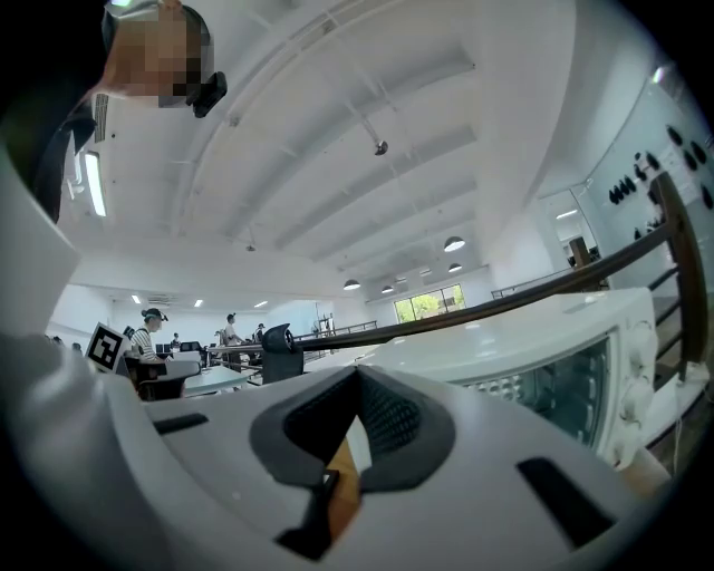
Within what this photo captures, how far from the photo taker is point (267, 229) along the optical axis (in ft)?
12.762

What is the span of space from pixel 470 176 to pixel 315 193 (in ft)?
11.933

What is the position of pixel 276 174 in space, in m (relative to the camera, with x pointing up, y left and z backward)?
(1.874, 1.397, -2.485)

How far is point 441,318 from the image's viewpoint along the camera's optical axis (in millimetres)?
654

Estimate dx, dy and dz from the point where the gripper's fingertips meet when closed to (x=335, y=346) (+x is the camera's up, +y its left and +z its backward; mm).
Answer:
(-312, 113, -810)

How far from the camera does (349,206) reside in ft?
12.338

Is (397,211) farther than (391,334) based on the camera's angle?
Yes

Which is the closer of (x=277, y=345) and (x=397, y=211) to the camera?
(x=277, y=345)

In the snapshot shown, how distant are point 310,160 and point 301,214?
1705 millimetres

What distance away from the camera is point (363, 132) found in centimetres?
212.4

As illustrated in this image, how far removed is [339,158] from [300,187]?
0.970m

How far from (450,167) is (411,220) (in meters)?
1.766

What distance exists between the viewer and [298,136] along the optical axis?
1949mm

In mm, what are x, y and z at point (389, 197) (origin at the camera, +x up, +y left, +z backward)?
(1995, -792, -3716)

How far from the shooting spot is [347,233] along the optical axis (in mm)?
4886

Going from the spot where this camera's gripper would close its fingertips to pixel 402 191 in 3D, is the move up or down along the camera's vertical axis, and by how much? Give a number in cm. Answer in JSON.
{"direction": "up", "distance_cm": 215.1}

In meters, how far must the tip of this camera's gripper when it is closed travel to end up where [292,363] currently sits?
0.893

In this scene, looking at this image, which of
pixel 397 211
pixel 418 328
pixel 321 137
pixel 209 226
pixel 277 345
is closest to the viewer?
pixel 418 328

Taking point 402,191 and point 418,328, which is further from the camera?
point 402,191

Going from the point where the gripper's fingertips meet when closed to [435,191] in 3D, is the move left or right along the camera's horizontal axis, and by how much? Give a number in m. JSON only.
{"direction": "right", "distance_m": 1.950}

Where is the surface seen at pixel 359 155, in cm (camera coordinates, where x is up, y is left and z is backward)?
(223.3, -5.9, -256.8)

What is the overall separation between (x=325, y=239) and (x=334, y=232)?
0.396m

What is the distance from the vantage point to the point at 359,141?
7.474 feet

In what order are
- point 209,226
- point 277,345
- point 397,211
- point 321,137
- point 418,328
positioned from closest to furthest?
point 418,328 < point 277,345 < point 321,137 < point 209,226 < point 397,211

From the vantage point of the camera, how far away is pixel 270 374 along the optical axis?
0.940m

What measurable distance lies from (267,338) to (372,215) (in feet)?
13.224

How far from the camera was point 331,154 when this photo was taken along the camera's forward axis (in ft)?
8.046
